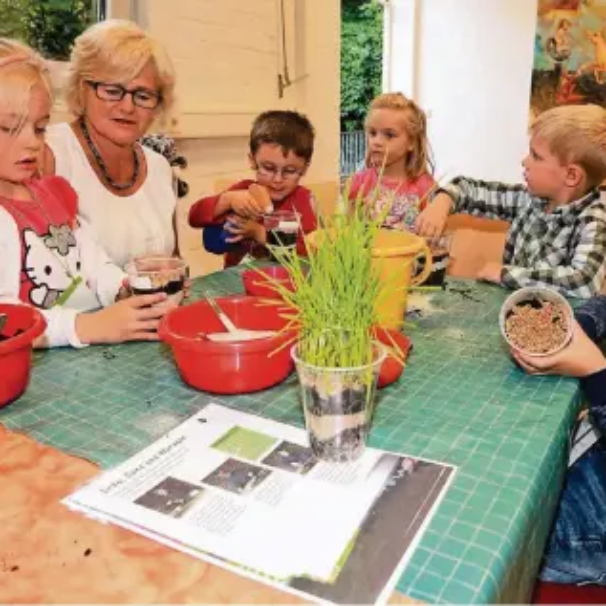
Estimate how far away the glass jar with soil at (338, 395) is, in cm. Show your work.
Opposite edges: (375, 342), (319, 458)
Real size: about 15.5 cm
Apparent size = sqrt((375 - 319)^2 + (458 - 342)^2) = 129 px
Focal length: about 620 px
Depth = focal length * real size / apparent size = 620 * 15.5 / 129 = 74.5 cm
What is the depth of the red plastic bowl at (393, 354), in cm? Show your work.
Opposite edges: (379, 326), (382, 388)
Real size: about 9.8 cm
Apparent size = sqrt((382 - 379)^2 + (388 - 326)^2) = 62 px
Depth = focal length * real size / apparent size = 620 * 9.8 / 62 = 98.0 cm
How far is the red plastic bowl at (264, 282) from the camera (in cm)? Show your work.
Opposite edges: (242, 282), (292, 282)
Real size: about 10.3 cm
Apparent size = 292 - 242 = 50 px
Depth = focal length * real size / apparent size = 620 * 10.3 / 50 = 127.7 cm
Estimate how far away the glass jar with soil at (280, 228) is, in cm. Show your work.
Opposite edges: (264, 226), (301, 226)
Real size: about 9.0 cm
Apparent size = 301 - 264 = 37 px
Depth = focal length * real size / apparent size = 620 * 9.0 / 37 = 150.8 cm
